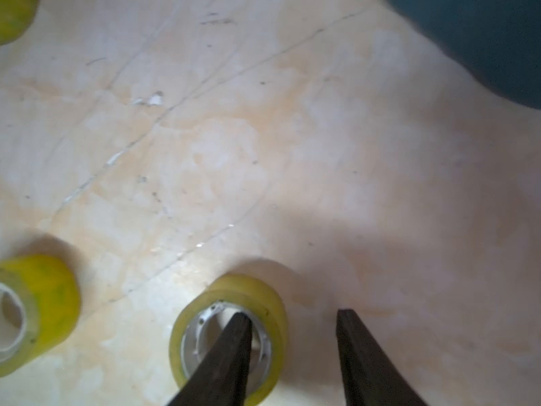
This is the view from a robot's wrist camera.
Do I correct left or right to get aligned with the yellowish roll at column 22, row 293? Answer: left
